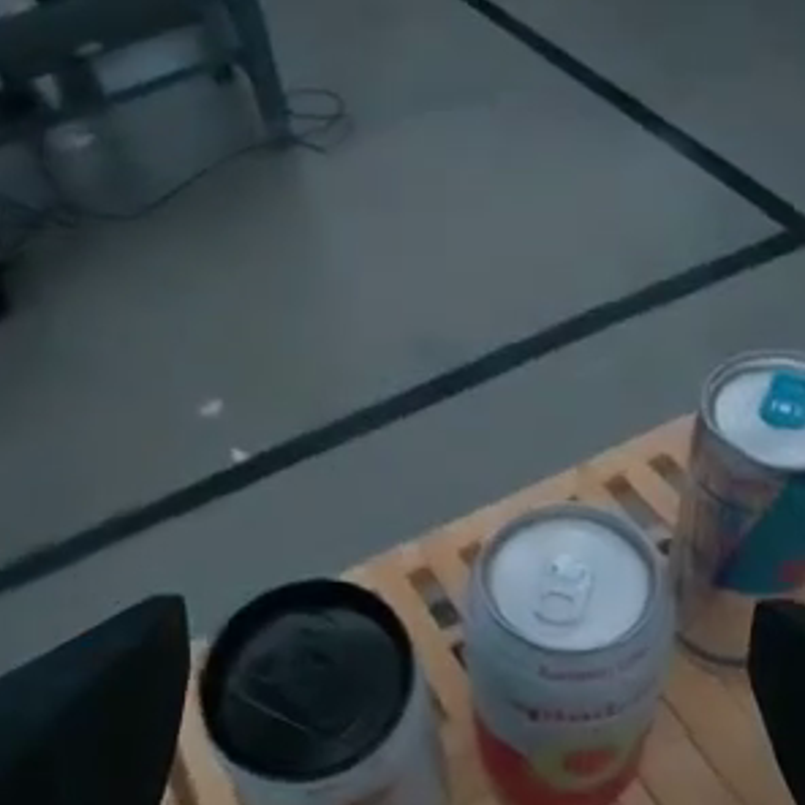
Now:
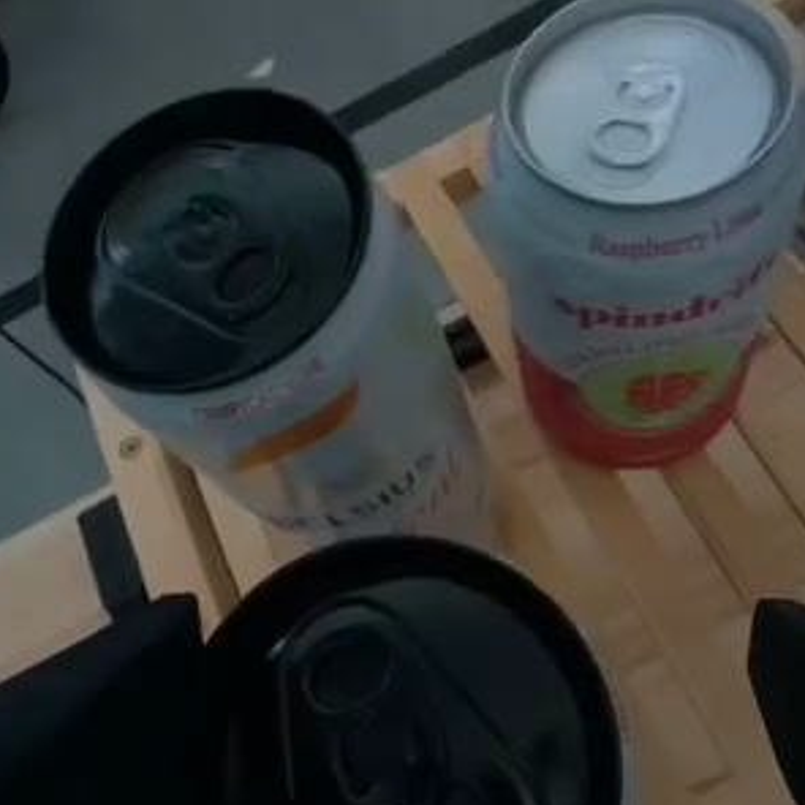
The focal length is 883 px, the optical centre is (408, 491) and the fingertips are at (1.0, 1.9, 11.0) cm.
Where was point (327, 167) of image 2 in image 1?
[381, 629]
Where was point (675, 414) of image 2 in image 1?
[597, 777]
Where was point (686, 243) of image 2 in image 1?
[600, 672]
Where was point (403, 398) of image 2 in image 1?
[421, 778]
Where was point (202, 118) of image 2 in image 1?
[301, 595]
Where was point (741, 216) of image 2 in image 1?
[633, 656]
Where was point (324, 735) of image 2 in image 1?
out of view
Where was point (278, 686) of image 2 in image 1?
out of view
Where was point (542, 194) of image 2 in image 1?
[504, 636]
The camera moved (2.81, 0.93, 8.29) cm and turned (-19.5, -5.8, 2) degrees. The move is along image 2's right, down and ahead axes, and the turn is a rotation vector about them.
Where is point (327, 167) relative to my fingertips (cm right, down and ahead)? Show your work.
Same point in image 1: (381, 629)
Lens distortion: small
Without the rotation = (381, 629) rotated by (19.5, 5.8, -2) degrees = (471, 325)
Shift in y = 325 - 167 = 158 px
Pixels from centre = 325 - 491 = -166 px
Depth = (focal length * move down - pixels from centre * move ahead) / shift = (883 * 0.93 - (-166) * 8.29) / 158 = (821.19 - (-1376.14)) / 158 = 2197.33 / 158 = 13.9 cm
Right of the camera = (x - centre x) * depth / focal length = (327 - 408) * 13.9 / 883 = -1.3 cm
Down from the camera = (y - centre y) * depth / focal length = (167 - 491) * 13.9 / 883 = -5.1 cm
From the fingertips = (right, down, depth) - fingertips = (-1.3, -5.1, 13.9) - (1.0, 1.9, 11.0) = (-2.3, -7.0, 2.9) cm
Between the fingers? no
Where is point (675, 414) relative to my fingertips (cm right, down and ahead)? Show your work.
Same point in image 1: (597, 777)
Lens distortion: small
Without the rotation = (597, 777) rotated by (19.5, 5.8, -2) degrees = (687, 462)
Shift in y = 462 - 414 = 48 px
Pixels from centre = 462 - 491 = -29 px
Depth = (focal length * move down - pixels from centre * move ahead) / shift = (883 * 0.93 - (-29) * 8.29) / 48 = (821.19 - (-240.41)) / 48 = 1061.6 / 48 = 22.1 cm
Right of the camera = (x - centre x) * depth / focal length = (675 - 408) * 22.1 / 883 = 6.7 cm
Down from the camera = (y - centre y) * depth / focal length = (414 - 491) * 22.1 / 883 = -1.9 cm
From the fingertips = (right, down, depth) - fingertips = (6.7, -1.9, 22.1) - (1.0, 1.9, 11.0) = (5.7, -3.8, 11.1) cm
Between the fingers? no
